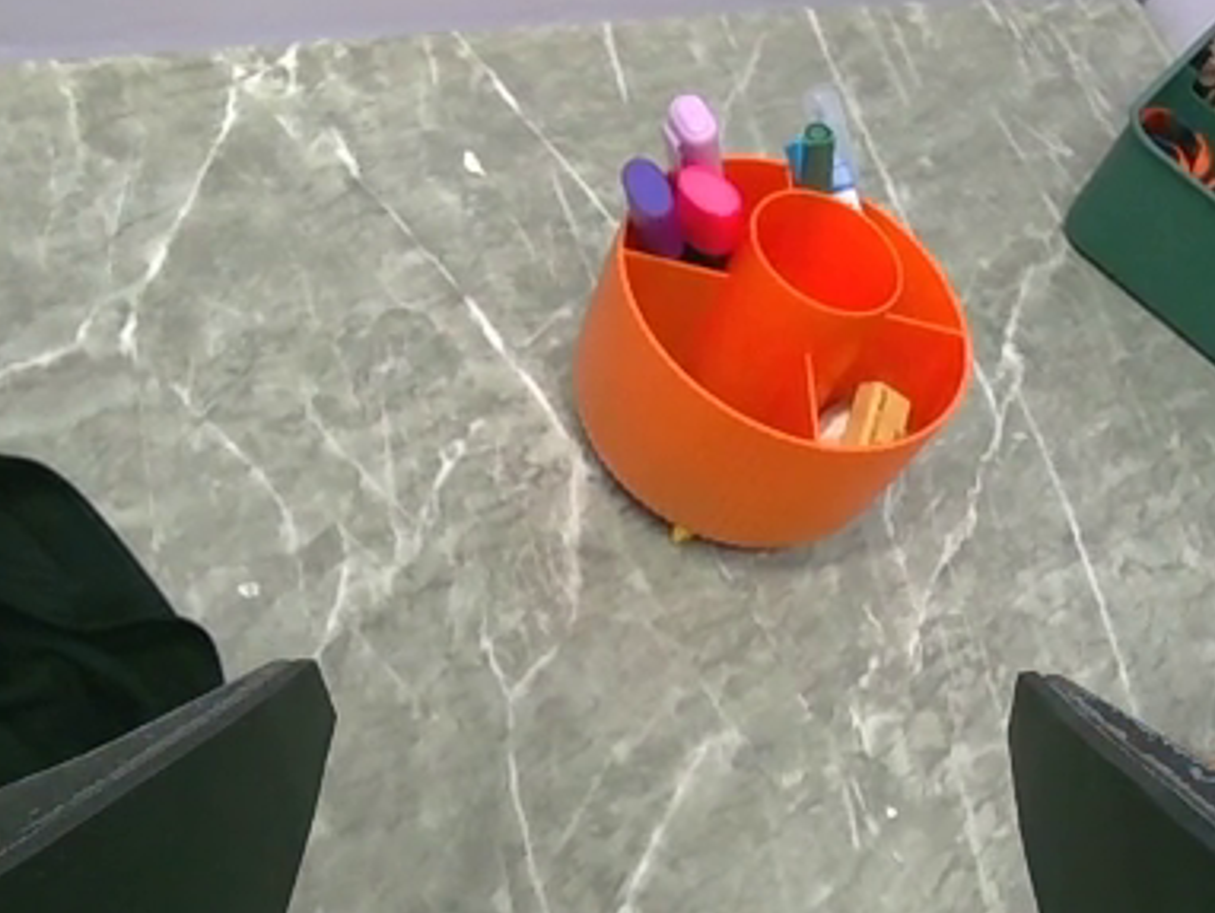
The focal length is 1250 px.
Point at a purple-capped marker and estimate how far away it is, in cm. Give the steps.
Pixel: (650, 198)
Endpoints: (644, 161), (660, 255)
Size in pixels = sqrt((660 - 644)^2 + (255 - 161)^2) = 95 px
Actual size: about 3.4 cm
Distance from the camera = focal length * actual size / size in pixels = 1250 * 3.4 / 95 = 44.7 cm
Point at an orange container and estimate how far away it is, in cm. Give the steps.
Pixel: (857, 303)
Endpoints: (667, 260), (888, 481)
Size in pixels = sqrt((888 - 667)^2 + (481 - 260)^2) = 313 px
Actual size: about 11.8 cm
Distance from the camera = focal length * actual size / size in pixels = 1250 * 11.8 / 313 = 47.1 cm
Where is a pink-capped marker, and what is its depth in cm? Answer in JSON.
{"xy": [694, 125], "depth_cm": 45.6}
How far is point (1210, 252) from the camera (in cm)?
68.4
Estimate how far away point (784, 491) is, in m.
0.470
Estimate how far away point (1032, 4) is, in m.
0.876
